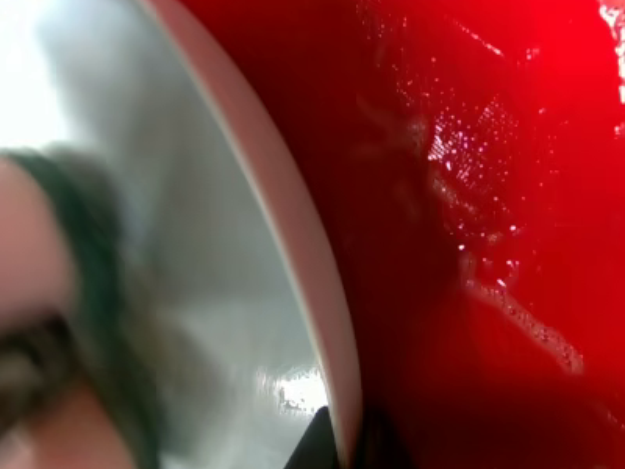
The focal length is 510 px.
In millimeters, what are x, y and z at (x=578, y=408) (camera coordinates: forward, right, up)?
(70, 38, -25)

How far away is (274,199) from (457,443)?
53 millimetres

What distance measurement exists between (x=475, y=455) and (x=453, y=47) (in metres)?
0.07

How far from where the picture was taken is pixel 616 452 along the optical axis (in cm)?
6.8

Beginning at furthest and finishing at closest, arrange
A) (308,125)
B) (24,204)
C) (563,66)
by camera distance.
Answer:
1. (24,204)
2. (308,125)
3. (563,66)

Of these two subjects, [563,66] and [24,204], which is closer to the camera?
[563,66]

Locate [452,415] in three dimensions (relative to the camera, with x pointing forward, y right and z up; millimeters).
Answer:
(83, 24, -30)

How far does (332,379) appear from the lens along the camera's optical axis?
87 millimetres

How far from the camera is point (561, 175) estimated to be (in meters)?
0.06

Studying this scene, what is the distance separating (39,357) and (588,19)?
0.12 metres

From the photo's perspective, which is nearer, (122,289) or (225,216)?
(225,216)

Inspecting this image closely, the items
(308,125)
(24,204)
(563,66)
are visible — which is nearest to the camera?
(563,66)

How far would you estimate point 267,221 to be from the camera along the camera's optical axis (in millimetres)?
95

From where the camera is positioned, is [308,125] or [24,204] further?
[24,204]

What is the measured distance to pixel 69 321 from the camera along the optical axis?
0.12 metres

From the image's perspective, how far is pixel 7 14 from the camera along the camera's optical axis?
134 millimetres

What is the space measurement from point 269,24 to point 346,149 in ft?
0.08

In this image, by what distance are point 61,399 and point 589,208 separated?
4.57 inches

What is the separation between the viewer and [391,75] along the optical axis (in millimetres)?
76

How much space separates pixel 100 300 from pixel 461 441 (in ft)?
0.28

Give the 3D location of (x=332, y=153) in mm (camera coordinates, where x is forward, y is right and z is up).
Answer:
(86, 4, 14)

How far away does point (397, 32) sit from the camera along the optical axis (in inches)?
2.92

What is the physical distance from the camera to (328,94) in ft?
0.28
